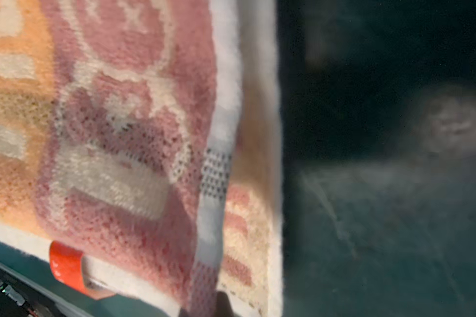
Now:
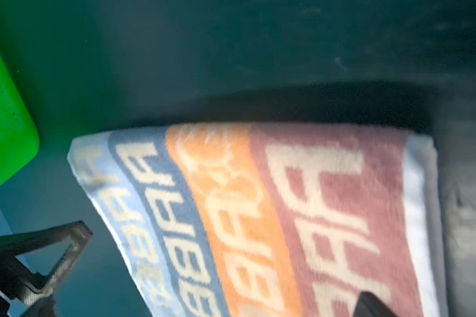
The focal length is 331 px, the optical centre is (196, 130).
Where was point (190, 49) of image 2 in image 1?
out of view
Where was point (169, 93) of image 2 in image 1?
out of view
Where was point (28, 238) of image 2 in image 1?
moved
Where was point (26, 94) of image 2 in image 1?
out of view
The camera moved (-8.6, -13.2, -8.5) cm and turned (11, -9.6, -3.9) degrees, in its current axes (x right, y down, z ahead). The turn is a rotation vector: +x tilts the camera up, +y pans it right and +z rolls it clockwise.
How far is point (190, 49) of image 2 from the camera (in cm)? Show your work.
Match in image 1: out of view, so can't triangulate
Depth: about 18.3 cm
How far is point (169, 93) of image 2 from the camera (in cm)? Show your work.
Match in image 1: out of view, so can't triangulate
Depth: about 20.8 cm
